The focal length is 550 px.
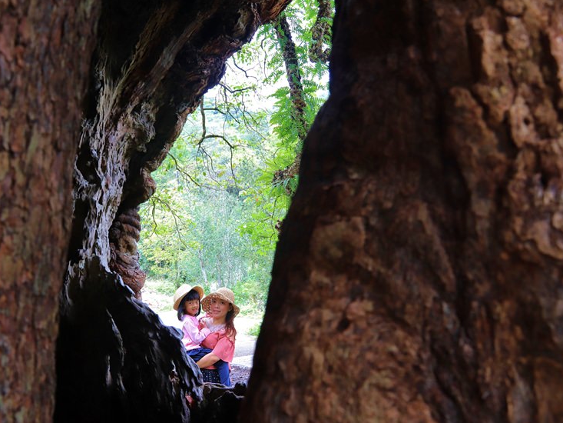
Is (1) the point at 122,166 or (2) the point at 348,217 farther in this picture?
(1) the point at 122,166

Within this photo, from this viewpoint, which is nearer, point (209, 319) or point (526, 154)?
point (526, 154)

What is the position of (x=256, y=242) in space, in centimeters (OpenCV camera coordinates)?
(-25, 31, 551)

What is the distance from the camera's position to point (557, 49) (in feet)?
4.36

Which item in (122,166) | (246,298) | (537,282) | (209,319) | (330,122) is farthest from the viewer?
(246,298)

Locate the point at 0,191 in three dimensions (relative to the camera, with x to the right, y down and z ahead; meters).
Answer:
(-0.67, -0.05, 1.28)

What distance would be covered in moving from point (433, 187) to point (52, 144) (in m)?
0.98

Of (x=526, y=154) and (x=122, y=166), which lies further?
(x=122, y=166)

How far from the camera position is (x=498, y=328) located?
1.27 m

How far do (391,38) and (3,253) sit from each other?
115 cm

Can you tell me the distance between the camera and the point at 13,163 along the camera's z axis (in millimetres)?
1304

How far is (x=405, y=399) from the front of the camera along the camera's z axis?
130cm

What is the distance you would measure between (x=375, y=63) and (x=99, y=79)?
1.39m

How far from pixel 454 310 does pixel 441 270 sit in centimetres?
10

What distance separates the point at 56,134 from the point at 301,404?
0.92m

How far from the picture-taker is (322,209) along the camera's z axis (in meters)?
1.47

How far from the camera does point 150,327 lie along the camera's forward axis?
2.60 m

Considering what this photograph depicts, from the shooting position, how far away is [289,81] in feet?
16.0

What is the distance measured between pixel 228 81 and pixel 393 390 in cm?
586

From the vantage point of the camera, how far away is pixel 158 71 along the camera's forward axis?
309 centimetres

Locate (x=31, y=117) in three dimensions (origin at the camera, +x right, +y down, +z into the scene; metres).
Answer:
(-0.62, -0.23, 1.34)

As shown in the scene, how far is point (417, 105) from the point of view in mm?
1452

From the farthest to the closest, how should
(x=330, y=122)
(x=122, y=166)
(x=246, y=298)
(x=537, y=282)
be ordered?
1. (x=246, y=298)
2. (x=122, y=166)
3. (x=330, y=122)
4. (x=537, y=282)
